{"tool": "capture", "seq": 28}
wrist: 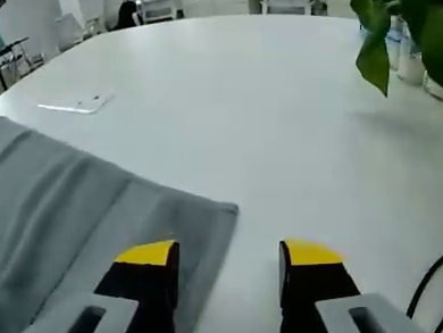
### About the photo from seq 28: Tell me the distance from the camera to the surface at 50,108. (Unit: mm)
Roughly 371 mm.

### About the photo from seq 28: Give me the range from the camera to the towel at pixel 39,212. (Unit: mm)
Estimated at 188 mm.

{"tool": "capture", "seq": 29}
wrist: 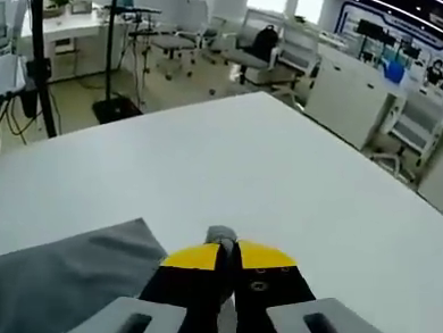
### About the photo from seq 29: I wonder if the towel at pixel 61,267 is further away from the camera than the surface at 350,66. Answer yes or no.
no

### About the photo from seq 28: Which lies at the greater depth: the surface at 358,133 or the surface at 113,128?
The surface at 113,128 lies farther out.

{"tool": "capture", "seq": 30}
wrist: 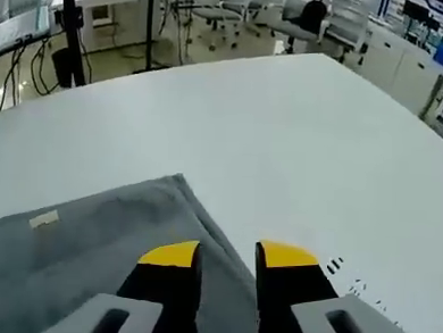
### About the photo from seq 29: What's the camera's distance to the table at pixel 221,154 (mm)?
I'd estimate 574 mm.

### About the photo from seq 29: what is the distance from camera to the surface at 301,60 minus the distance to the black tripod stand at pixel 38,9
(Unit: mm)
The surface at 301,60 is farther by 1924 mm.

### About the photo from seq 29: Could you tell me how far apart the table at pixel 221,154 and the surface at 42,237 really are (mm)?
Approximately 426 mm.

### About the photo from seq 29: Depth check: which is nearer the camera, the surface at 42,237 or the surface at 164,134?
The surface at 42,237, by the look of it.

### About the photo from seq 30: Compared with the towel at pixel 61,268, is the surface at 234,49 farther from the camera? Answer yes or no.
yes

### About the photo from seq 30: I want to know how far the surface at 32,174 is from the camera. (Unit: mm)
About 257 mm.

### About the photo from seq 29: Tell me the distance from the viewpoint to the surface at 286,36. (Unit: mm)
Looks like 2369 mm.

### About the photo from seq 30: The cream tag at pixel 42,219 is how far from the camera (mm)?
It's 222 mm away.

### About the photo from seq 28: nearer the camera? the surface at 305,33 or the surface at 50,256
The surface at 50,256 sits closer.

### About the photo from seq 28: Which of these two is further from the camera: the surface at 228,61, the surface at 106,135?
The surface at 228,61 is further.

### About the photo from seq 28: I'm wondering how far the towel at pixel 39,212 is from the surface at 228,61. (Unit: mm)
Close to 352 mm.

